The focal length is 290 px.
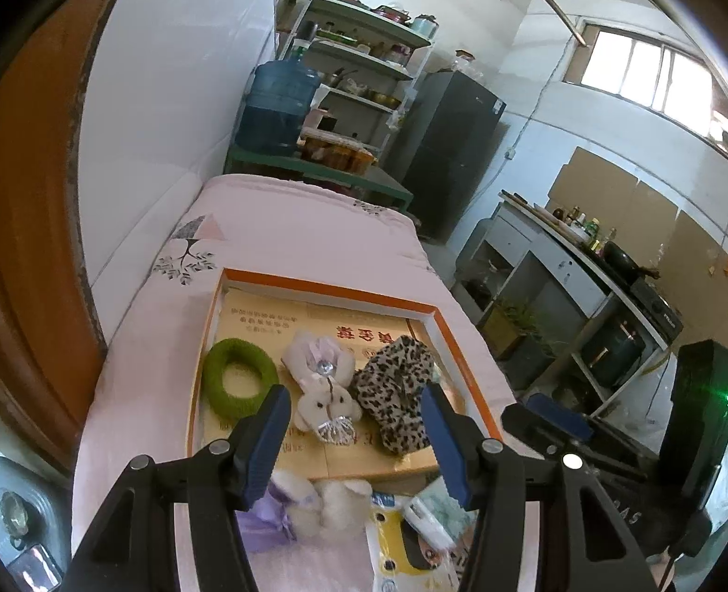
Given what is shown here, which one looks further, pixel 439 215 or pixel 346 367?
pixel 439 215

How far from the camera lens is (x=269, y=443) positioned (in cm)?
8.3

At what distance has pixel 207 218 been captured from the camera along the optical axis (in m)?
0.443

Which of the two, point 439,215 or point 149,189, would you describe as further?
point 439,215

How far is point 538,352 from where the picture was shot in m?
1.184

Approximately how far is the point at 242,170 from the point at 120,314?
987 millimetres

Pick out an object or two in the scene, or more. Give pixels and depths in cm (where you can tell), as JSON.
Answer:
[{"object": "dark fridge", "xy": [450, 152], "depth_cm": 206.8}, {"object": "green fuzzy ring", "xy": [240, 380]}, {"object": "counter", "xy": [591, 270], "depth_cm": 96.4}, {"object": "pale pink plush rabbit", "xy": [322, 384], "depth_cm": 22.9}, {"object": "yellow packet", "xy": [408, 551], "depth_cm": 14.7}, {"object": "orange-rimmed shallow box", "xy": [343, 292], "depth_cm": 36.2}]

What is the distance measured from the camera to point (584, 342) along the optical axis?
3.395 ft

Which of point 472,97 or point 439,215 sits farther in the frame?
point 439,215

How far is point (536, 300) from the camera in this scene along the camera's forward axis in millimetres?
1509

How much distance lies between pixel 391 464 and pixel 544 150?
2390 mm

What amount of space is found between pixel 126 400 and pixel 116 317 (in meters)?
0.101

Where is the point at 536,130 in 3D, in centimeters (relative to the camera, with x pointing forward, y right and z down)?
(173.4, 139.6, -136.2)

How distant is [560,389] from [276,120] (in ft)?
5.746

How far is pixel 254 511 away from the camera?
12.6 centimetres

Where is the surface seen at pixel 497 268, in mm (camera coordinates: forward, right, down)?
(1602, 806, -177)

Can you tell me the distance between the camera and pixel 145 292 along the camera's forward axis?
26.8 centimetres

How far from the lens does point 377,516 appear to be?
167 mm
